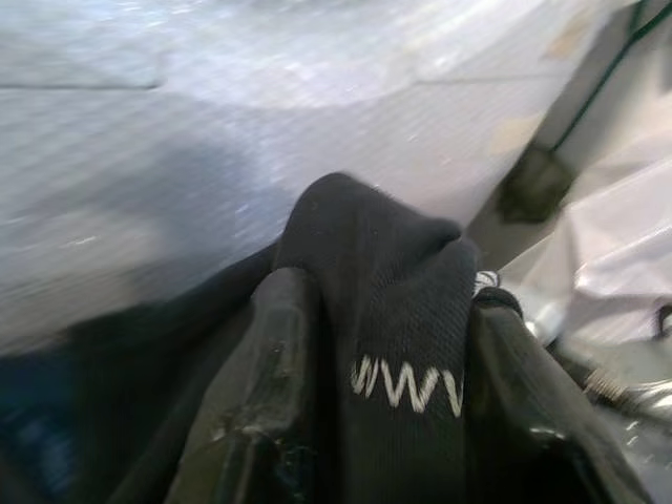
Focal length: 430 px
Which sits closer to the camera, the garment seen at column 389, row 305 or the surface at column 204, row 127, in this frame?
garment seen at column 389, row 305
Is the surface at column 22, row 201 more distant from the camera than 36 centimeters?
no
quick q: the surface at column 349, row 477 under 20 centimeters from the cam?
yes
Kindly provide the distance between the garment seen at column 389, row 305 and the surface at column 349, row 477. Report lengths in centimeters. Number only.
2.9
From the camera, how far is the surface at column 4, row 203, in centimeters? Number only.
17.7
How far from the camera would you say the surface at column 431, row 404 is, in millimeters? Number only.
67
